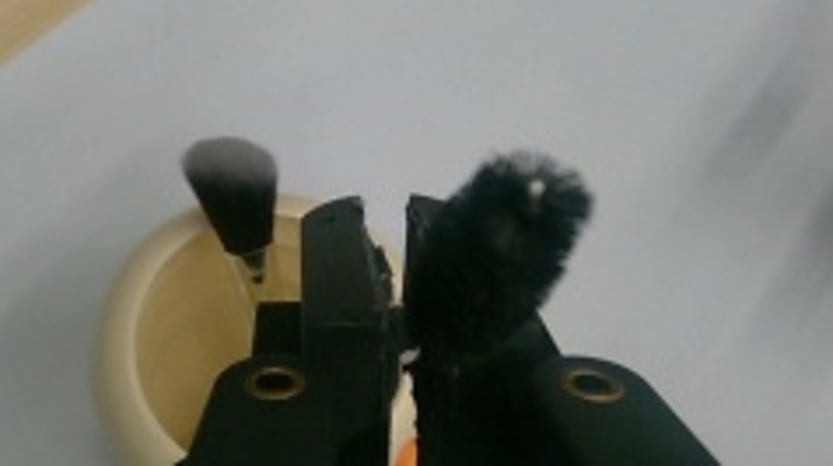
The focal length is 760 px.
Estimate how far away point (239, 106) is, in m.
0.360
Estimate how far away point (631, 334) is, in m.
0.347
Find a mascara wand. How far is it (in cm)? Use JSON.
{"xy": [229, 166], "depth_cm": 20.7}
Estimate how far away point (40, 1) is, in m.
0.388
